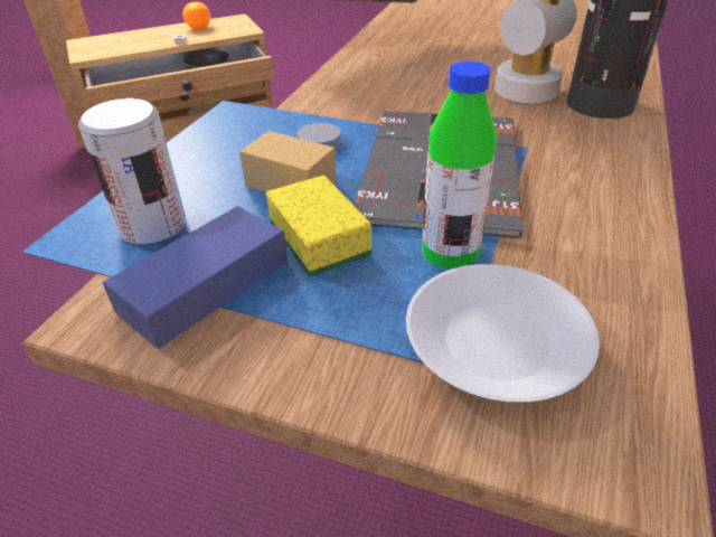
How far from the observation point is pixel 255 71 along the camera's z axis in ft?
5.13

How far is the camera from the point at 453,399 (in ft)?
1.31

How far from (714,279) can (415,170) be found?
1171 millimetres

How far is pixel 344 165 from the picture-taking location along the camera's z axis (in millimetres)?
652

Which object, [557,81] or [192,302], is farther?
[557,81]

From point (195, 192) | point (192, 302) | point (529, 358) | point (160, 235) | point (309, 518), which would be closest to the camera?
point (529, 358)

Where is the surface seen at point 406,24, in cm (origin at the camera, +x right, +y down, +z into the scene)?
(9.0, -45.4, 104.5)

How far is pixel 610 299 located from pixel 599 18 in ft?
1.27

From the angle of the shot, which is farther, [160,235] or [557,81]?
[557,81]

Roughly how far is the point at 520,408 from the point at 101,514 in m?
0.89

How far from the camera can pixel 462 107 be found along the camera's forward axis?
420mm

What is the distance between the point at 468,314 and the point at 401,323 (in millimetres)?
55

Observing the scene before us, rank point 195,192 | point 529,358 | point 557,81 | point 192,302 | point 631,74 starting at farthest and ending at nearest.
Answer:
point 557,81 > point 631,74 > point 195,192 > point 192,302 > point 529,358

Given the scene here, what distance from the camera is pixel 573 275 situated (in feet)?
1.64

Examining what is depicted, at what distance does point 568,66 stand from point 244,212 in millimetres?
613

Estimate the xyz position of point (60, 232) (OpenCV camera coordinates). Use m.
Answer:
(-0.297, -0.036, 0.562)

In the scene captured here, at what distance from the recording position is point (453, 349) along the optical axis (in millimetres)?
428

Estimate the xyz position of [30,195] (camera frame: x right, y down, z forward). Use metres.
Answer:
(-1.046, -0.234, 1.798)

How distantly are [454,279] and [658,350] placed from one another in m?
0.16

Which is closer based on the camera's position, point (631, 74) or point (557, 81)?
point (631, 74)

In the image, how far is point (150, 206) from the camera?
0.51 meters

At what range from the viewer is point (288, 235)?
521 mm

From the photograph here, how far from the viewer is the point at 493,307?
462mm
